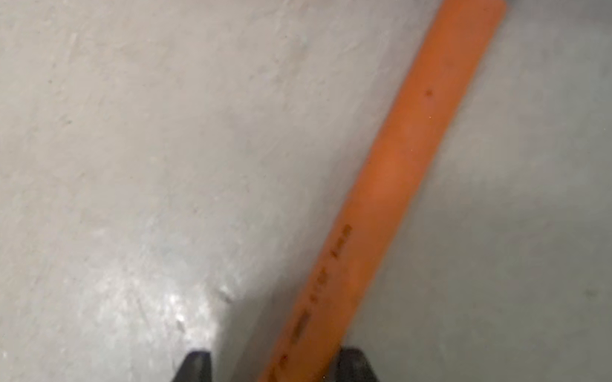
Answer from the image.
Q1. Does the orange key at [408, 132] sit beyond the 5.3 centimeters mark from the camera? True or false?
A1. true

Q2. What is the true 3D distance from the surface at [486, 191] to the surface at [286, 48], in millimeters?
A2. 46 millimeters

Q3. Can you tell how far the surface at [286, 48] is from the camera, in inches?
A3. 3.8 inches

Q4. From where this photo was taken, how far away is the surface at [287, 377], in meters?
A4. 0.097 meters

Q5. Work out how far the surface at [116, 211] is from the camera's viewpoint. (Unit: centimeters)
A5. 10.6 centimeters

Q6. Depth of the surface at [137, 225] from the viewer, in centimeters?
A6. 10.6 centimeters

